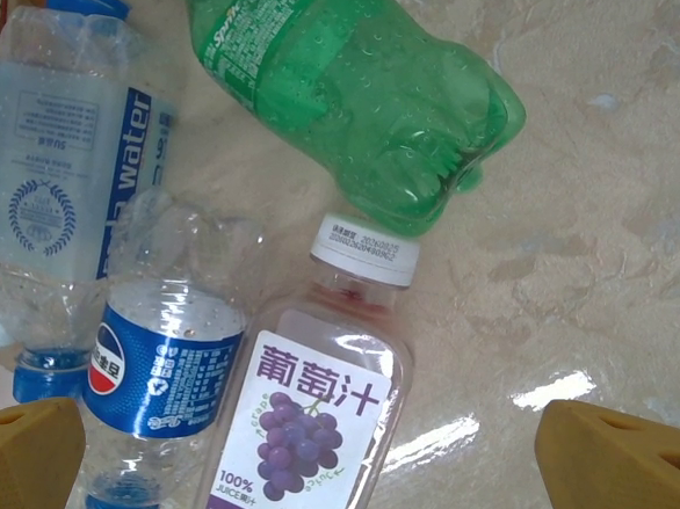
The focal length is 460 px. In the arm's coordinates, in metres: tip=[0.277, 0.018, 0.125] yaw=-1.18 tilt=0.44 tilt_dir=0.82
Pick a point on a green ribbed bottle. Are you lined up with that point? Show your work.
Green ribbed bottle: pixel (368, 95)
Where the gripper would land: (350, 336)
Error right in the image ≈ 0.007 m
Error up in the image ≈ 0.078 m
Image right, in the arm's axes = (cos(yaw), sin(yaw)) = (cos(-1.18), sin(-1.18)) = (0.381, -0.925)
Image up, in the arm's axes = (-sin(yaw), cos(yaw)) = (0.925, 0.381)
Move = error right × image right + error up × image up = 0.007 × (0.381, -0.925) + 0.078 × (0.925, 0.381) = (0.075, 0.023) m
Goal = tip + move = (0.277, 0.018) + (0.075, 0.023) = (0.352, 0.041) m
Distance to move = √(0.075² + 0.023²) = 0.078 m
Lined up (within 0.02 m)? 0.078 ≥ 0.02, so no
